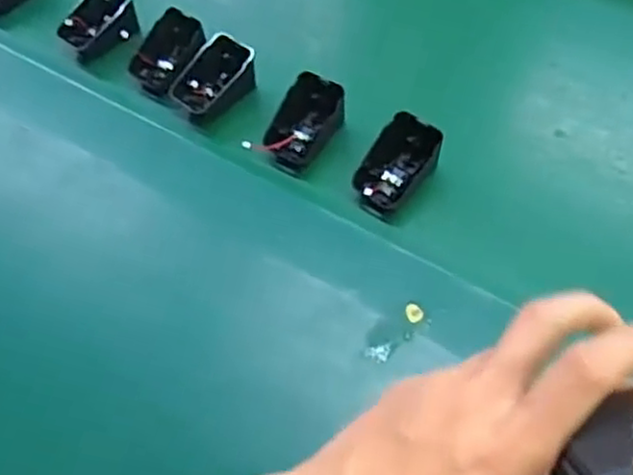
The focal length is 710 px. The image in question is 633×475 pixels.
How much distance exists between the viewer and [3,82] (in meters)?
0.620

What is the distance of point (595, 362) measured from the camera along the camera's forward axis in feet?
0.798

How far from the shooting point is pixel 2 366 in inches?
21.74

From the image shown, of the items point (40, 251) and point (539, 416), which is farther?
point (40, 251)

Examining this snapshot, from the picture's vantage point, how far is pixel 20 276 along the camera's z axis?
1.863 ft

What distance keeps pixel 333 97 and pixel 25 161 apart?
0.845 ft

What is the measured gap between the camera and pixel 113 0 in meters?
0.638

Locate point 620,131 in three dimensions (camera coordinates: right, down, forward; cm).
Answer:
(24.8, -8.7, 55.8)

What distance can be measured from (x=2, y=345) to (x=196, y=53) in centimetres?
27.5

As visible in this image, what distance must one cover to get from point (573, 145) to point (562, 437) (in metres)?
0.366

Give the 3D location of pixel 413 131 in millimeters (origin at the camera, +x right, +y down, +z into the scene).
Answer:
(72, -79, 515)

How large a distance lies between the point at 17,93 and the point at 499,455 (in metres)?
0.526

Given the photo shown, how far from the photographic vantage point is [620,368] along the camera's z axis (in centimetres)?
24.3

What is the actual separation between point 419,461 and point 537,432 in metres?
0.042

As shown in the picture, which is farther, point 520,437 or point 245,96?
point 245,96

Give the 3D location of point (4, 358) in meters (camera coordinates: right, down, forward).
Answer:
(-0.232, 0.090, 0.554)

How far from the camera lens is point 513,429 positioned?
0.794 feet

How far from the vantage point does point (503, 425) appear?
0.804 ft

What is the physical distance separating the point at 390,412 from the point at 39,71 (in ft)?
1.564

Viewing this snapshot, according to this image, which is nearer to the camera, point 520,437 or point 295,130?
point 520,437

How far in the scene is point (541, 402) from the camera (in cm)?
24.2
